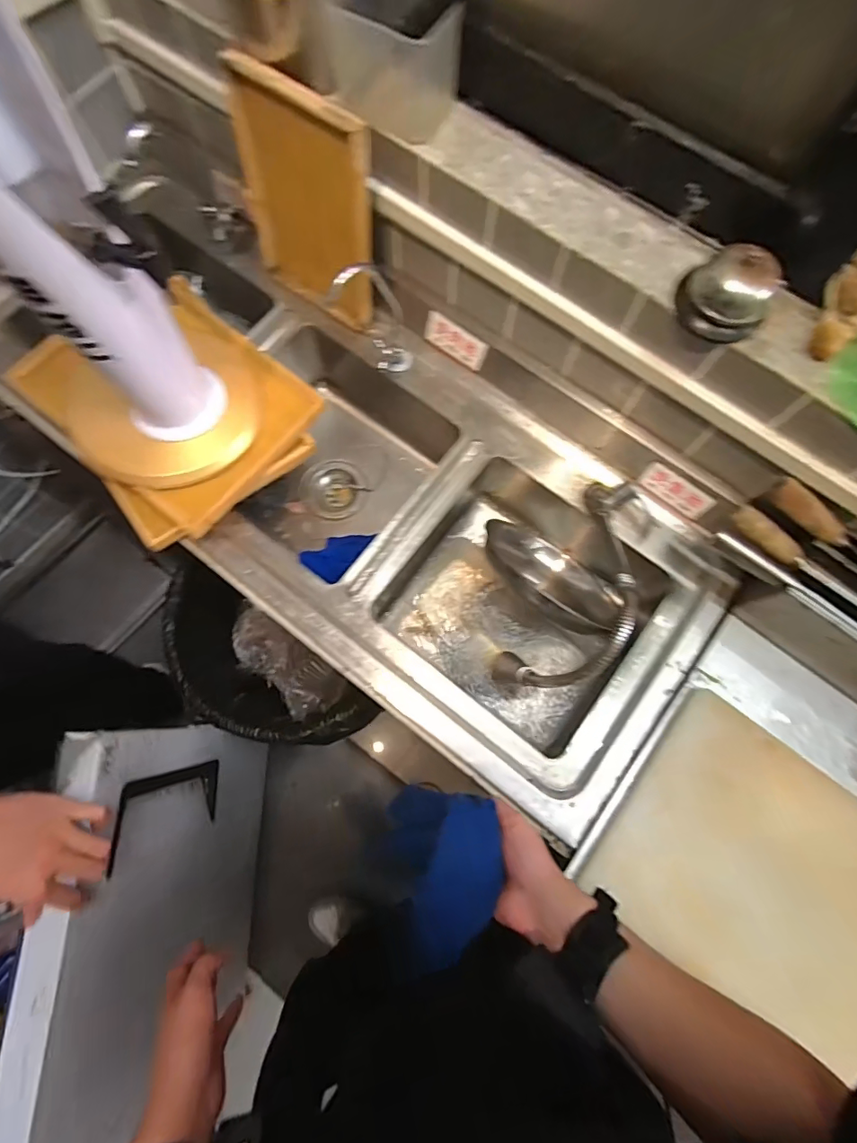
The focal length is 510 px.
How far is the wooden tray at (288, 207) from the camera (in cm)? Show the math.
Edge pixels: (224, 52), (365, 329)
Physical span ~ 40.4 cm
Apparent span = sqrt((365 - 224)**2 + (329 - 52)**2) = 311 px
Depth = focal length * physical span / apparent span = 510 * 40.4 / 311 = 66.3 cm
